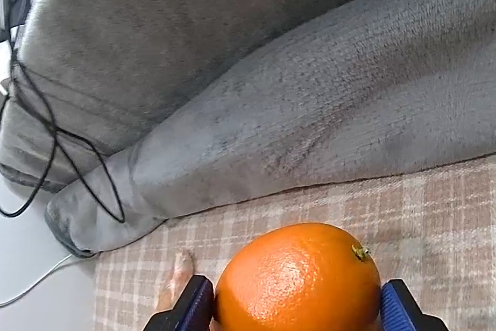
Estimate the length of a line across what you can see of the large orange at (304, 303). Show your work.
Actual size ≈ 6.1 cm
Opposite edges: (215, 296), (378, 309)
Size in the image = √((378 - 215)² + (309 - 296)²) = 164 px
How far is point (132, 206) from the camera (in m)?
0.29
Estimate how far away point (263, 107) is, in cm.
16.8
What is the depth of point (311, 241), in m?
0.12
